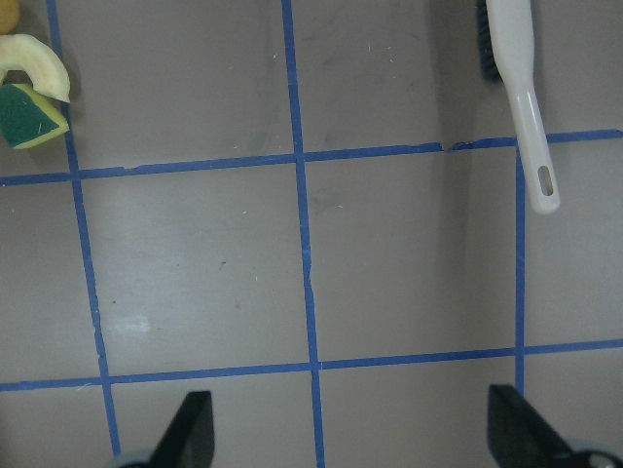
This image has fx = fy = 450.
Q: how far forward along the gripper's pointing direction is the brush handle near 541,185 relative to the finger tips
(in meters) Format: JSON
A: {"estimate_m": 0.260}
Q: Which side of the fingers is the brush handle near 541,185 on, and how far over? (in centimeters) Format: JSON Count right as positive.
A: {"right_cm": 19.2}
